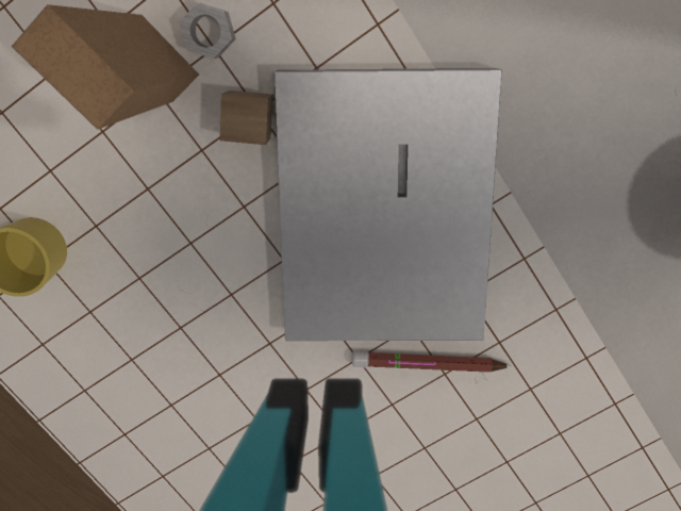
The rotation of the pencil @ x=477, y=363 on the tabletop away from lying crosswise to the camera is 3 deg.
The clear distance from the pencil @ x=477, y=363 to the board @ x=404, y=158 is 0.6 inches.
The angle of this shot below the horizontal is 71 deg.
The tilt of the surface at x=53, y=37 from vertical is 90 deg.
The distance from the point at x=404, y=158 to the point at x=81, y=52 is 7.4 inches.
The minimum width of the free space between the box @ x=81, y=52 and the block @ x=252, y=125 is 0.7 inches.
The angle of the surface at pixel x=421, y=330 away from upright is 90 deg.
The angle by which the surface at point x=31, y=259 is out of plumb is 90 deg.
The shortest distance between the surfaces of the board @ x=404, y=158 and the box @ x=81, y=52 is 1.8 inches.
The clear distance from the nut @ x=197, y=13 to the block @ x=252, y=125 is 0.7 inches.
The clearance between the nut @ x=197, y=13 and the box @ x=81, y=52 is 0.3 inches.
